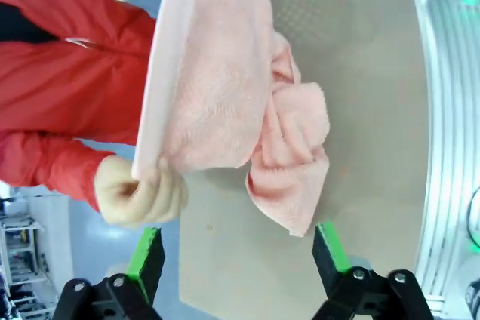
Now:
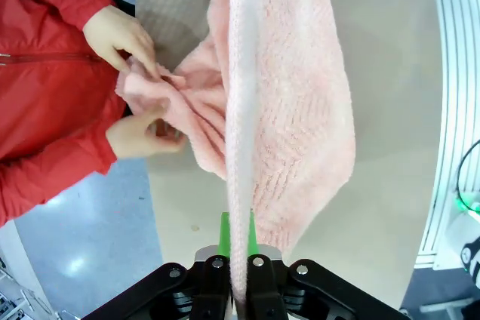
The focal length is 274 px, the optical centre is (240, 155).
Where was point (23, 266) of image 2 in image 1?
[65, 276]
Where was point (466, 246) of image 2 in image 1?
[470, 285]
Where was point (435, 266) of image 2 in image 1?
[444, 315]
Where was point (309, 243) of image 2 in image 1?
[300, 254]
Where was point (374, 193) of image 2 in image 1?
[362, 209]
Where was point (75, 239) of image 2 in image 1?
[121, 261]
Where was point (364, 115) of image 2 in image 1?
[352, 135]
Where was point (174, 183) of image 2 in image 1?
[200, 187]
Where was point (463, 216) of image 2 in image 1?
[474, 258]
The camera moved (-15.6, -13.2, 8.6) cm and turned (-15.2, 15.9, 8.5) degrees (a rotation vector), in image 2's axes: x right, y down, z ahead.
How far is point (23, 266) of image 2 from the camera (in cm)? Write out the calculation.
Match in image 1: (65, 276)
Lens distortion: too large to triangulate
Estimated depth ≈ 255.2 cm
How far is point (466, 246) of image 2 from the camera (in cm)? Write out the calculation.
Match in image 1: (470, 285)
Lens distortion: too large to triangulate
Estimated depth ≈ 47.1 cm
